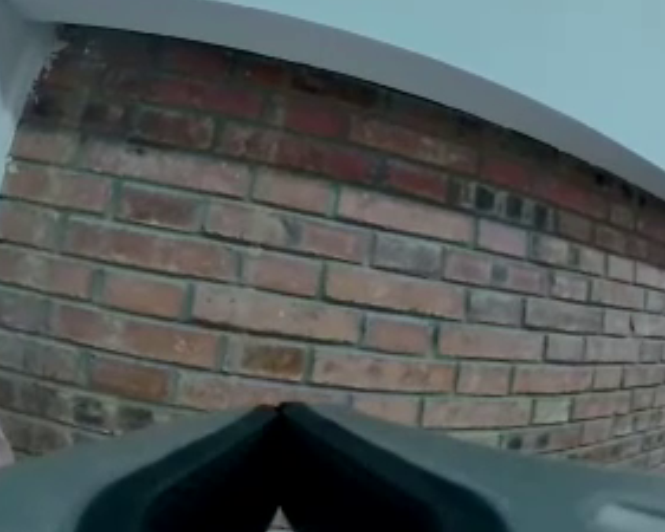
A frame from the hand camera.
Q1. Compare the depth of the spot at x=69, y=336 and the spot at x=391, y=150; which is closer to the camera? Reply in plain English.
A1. The nearer one is the spot at x=69, y=336.

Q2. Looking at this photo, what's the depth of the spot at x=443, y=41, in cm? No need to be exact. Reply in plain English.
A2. Close to 39 cm.

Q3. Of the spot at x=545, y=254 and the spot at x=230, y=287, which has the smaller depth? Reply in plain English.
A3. The spot at x=230, y=287 sits closer.

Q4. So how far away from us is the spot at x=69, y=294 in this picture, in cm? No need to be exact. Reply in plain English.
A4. The camera is 39 cm from the spot at x=69, y=294.

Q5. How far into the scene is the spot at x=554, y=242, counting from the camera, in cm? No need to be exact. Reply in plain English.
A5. Roughly 63 cm.

